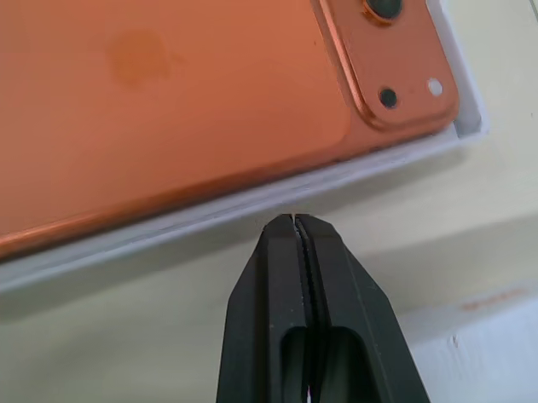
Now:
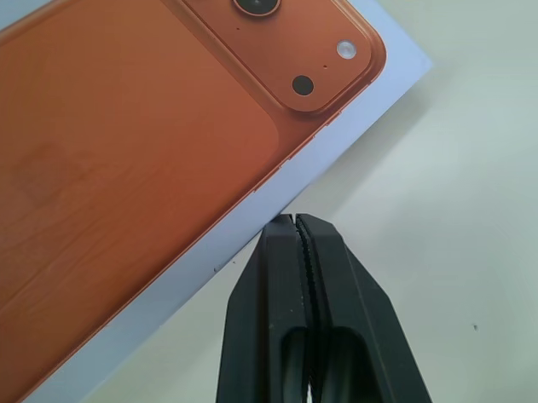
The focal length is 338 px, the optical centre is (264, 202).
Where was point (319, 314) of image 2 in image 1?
on the gripper
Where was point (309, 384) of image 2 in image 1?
on the gripper
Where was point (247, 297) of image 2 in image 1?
on the gripper
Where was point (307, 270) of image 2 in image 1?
on the gripper
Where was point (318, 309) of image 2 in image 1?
on the gripper
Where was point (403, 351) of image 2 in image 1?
on the gripper
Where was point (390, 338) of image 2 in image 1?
on the gripper
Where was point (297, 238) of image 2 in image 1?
on the gripper
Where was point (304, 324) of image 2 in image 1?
on the gripper
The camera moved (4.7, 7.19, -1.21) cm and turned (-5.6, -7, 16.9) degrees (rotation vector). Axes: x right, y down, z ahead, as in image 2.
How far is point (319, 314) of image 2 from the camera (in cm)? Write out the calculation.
In image 1: it moves with the camera, so can't triangulate
Depth ≈ 6.2 cm
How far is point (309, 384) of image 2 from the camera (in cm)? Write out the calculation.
In image 1: it moves with the camera, so can't triangulate
Depth ≈ 6.6 cm
